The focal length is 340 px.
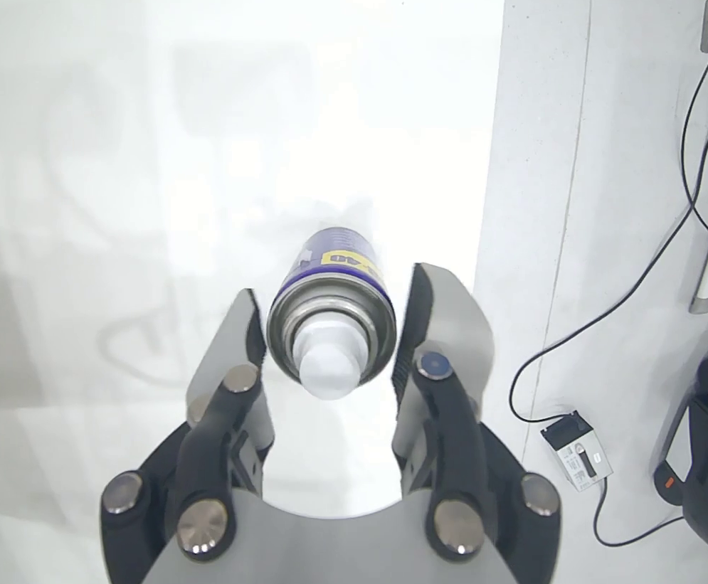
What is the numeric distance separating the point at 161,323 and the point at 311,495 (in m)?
0.168

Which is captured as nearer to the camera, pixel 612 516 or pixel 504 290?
pixel 504 290

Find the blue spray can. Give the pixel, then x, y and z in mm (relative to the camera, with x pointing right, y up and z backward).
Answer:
(329, 341), at (-7, -14, -94)

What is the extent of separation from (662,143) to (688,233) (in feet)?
0.847

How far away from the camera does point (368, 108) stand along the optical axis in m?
0.167

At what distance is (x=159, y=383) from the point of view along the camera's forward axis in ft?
0.717

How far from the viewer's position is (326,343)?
0.305 feet

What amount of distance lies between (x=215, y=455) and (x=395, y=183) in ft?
0.492

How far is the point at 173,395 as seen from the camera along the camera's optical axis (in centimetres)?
22.3

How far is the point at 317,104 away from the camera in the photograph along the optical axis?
164mm

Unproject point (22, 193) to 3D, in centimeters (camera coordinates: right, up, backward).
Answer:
(-17.5, 5.1, -16.8)

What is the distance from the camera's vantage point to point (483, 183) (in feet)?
0.598

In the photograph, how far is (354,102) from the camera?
0.165 metres

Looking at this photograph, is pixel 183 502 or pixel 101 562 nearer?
pixel 183 502

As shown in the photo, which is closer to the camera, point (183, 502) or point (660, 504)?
point (183, 502)

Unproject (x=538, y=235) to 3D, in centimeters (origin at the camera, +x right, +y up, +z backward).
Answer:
(44.4, 12.6, -82.8)

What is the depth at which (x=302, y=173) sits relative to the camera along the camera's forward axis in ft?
0.579

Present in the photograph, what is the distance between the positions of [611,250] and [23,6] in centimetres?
108.2
